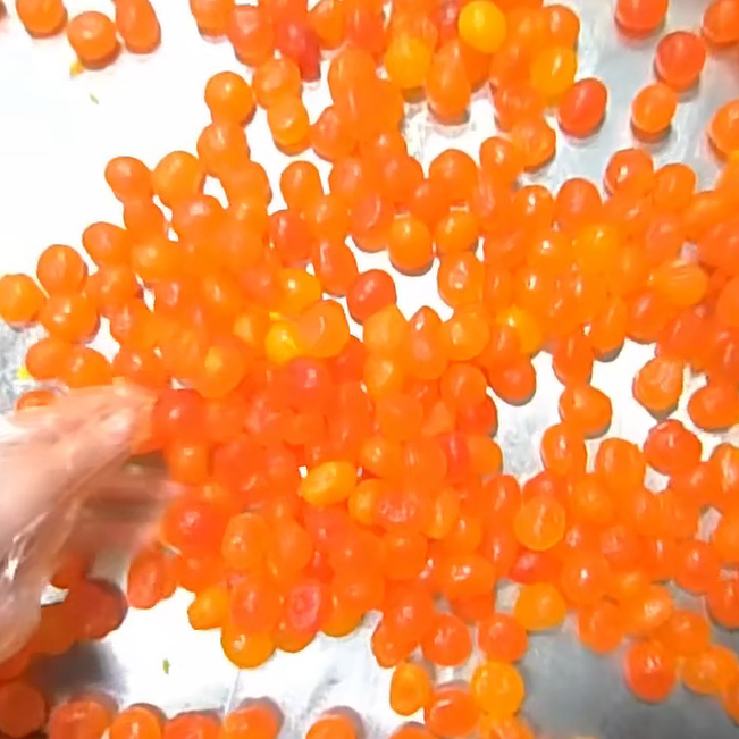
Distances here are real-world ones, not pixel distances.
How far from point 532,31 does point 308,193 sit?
146mm

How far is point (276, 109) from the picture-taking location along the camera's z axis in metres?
0.424

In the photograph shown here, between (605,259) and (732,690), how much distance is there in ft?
0.741

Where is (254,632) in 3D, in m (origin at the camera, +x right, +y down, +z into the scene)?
(-0.058, 0.134, 0.370)

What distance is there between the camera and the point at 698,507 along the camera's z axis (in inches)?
14.85

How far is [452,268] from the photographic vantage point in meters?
0.408

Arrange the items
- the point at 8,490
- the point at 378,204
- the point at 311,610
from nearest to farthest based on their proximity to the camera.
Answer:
the point at 8,490 < the point at 311,610 < the point at 378,204

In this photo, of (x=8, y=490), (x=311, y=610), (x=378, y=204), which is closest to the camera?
(x=8, y=490)

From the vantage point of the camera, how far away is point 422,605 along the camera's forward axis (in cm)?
36.3

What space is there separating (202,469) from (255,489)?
0.092ft

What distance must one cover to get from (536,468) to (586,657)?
101mm

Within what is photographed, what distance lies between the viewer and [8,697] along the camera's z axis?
0.366 m

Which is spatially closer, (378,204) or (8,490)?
(8,490)

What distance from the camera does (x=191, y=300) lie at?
1.290 feet

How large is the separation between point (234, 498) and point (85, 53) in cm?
25.9

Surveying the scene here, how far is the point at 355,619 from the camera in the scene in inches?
14.56

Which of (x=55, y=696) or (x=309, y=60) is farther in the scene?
(x=309, y=60)

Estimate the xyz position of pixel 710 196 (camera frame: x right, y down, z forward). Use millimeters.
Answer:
(177, -88, 404)

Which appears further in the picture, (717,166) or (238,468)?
(717,166)

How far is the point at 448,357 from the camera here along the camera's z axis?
374 millimetres

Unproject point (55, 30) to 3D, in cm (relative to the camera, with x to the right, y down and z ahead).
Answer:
(-17.6, -18.7, 44.2)

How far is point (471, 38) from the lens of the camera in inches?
16.30

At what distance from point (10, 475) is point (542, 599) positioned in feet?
0.818
